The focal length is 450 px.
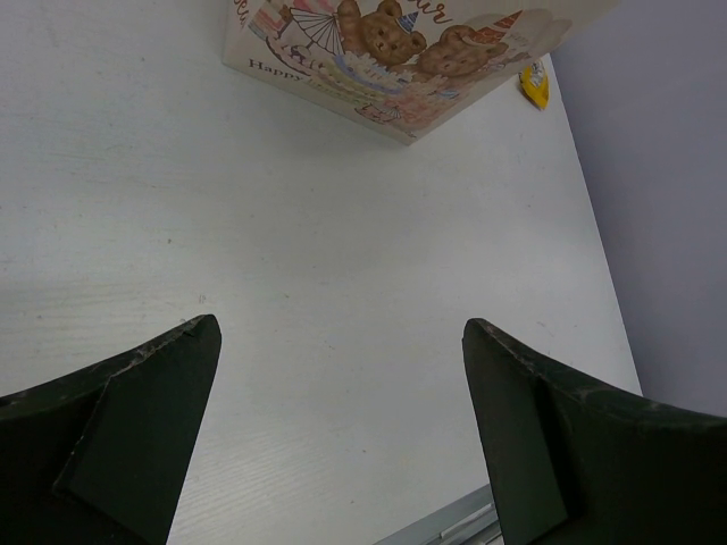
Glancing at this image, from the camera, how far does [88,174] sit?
0.949 ft

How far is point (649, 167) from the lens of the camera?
0.696 metres

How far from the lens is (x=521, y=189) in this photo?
0.603 m

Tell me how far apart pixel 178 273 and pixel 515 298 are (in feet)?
1.281

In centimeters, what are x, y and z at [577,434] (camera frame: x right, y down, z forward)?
(3.6, 2.6, 7.2)

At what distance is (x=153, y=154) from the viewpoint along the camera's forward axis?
1.042ft

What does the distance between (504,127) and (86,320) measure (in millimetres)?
557

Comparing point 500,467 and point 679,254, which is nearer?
point 500,467

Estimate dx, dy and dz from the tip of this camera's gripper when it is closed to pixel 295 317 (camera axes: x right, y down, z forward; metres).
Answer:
(-0.042, 0.016, 0.207)

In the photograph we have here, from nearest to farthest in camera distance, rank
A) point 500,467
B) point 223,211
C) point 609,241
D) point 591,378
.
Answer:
point 591,378
point 500,467
point 223,211
point 609,241

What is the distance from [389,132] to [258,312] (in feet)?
0.757

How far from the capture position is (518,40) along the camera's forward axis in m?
0.323

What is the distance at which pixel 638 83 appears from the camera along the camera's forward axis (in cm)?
70.2

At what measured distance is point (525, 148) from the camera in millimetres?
635

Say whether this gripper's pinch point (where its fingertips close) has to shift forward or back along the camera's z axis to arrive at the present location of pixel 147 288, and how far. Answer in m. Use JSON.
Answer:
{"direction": "forward", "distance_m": 0.145}

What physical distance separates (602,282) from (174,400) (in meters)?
0.712

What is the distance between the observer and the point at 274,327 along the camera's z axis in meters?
0.343

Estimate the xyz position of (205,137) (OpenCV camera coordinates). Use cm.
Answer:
(-11.6, -10.7, 34.4)

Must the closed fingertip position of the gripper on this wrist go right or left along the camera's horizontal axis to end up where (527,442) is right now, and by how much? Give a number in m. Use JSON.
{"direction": "right", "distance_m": 0.042}

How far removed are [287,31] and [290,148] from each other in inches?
3.68

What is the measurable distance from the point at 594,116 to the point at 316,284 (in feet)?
2.124

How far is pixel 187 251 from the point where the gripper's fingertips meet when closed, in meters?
0.205

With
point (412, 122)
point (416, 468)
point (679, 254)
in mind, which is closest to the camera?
point (416, 468)

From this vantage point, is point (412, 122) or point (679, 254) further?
point (679, 254)

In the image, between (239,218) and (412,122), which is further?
(412,122)

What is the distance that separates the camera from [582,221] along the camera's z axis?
0.688 m

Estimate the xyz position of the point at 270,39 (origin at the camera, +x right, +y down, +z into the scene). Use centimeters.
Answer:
(-6.3, -18.0, 33.5)
